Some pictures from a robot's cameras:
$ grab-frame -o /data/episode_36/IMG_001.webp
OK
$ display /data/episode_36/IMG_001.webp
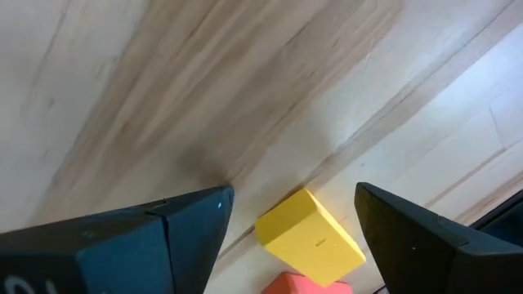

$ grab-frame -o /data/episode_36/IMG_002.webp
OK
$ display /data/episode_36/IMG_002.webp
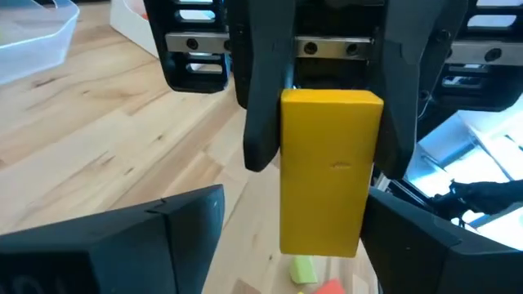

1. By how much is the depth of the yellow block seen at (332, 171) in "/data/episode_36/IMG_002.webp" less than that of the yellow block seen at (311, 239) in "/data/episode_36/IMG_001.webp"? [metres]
0.026 metres.
